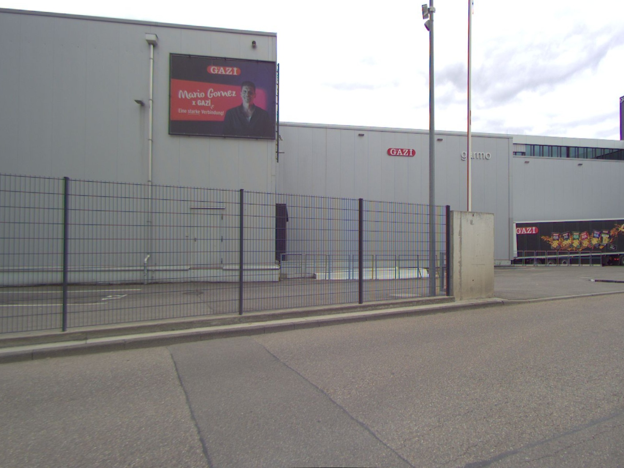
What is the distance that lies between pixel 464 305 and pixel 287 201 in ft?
63.8

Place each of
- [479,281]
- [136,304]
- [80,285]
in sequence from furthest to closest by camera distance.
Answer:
1. [80,285]
2. [479,281]
3. [136,304]

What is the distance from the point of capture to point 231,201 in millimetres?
15137

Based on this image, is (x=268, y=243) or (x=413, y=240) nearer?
(x=268, y=243)

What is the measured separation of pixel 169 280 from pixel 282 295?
6.34 m

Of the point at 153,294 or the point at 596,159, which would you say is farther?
the point at 596,159

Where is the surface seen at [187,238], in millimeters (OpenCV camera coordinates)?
(-4710, 158, 14949)

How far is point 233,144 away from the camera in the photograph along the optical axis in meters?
15.2

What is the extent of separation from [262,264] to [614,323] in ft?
37.0

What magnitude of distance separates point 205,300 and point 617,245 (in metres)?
35.9

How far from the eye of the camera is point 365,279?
1500 cm

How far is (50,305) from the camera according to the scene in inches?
354

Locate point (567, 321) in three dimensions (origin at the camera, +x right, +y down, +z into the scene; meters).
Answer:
(4.72, 1.55, 6.79)

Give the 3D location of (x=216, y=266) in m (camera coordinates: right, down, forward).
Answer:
(-3.61, 1.18, 14.85)

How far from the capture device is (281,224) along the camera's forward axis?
22.7m

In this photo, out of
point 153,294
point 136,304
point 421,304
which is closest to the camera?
point 421,304

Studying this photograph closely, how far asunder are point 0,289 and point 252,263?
7672 mm

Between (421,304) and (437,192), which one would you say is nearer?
(421,304)

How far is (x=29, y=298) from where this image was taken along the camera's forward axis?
35.4 feet

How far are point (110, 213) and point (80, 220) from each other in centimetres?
107

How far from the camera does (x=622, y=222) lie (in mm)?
30944

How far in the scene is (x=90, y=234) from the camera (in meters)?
14.6

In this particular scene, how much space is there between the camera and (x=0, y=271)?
14.2 meters
